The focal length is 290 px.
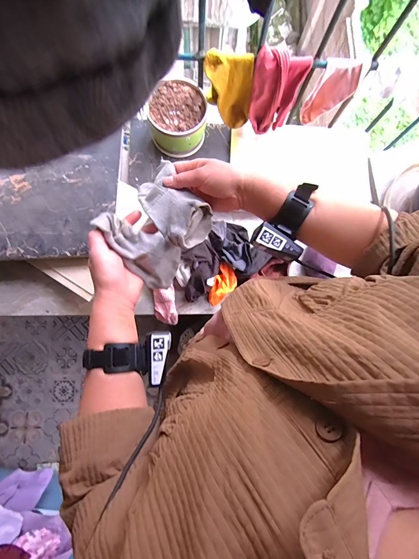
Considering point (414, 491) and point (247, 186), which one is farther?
point (247, 186)

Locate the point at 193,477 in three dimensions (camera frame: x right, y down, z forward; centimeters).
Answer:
(-1.1, 13.5, 19.8)

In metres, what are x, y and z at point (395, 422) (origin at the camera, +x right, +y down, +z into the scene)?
(0.096, 0.074, 0.150)

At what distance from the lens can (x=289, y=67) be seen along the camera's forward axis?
1.764 ft

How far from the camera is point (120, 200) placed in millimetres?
639

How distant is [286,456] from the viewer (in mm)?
179

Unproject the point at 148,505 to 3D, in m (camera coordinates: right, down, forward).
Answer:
(-0.045, 0.165, 0.212)

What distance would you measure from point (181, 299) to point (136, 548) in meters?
0.50

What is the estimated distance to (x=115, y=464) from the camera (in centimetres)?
30.7

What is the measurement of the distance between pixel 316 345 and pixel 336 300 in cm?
6.8

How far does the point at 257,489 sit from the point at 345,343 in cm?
11.3

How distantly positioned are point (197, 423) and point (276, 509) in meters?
0.09

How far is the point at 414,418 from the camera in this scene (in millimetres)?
145

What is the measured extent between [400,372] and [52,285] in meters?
0.68

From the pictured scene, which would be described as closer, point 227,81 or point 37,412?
point 227,81

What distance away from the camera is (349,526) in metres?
0.12

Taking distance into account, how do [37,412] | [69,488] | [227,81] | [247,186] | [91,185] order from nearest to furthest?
1. [69,488]
2. [247,186]
3. [227,81]
4. [91,185]
5. [37,412]

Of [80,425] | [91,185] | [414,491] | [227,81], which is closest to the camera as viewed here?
[414,491]

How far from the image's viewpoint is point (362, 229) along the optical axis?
35.6 centimetres

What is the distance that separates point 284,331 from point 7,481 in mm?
1037

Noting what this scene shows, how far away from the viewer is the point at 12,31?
0.57m

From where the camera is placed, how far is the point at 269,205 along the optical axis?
39.7cm
